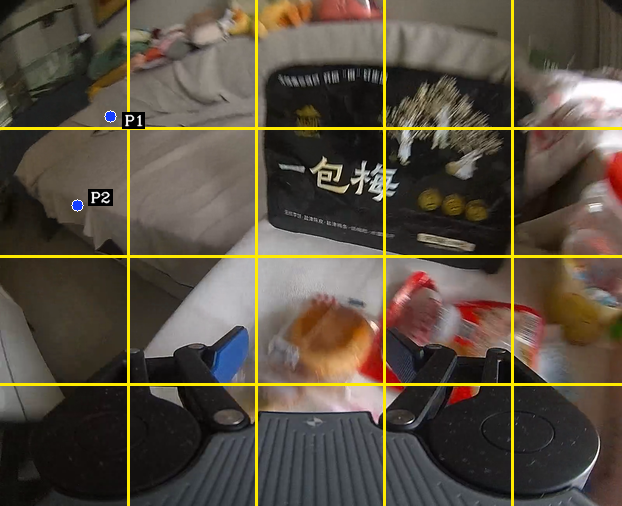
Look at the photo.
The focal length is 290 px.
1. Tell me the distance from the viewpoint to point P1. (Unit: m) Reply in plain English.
It's roughly 1.212 metres from the lens.
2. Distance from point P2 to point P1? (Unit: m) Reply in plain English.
Around 0.862 metres.
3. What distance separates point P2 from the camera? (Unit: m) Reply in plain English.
The depth is 0.759 metres.
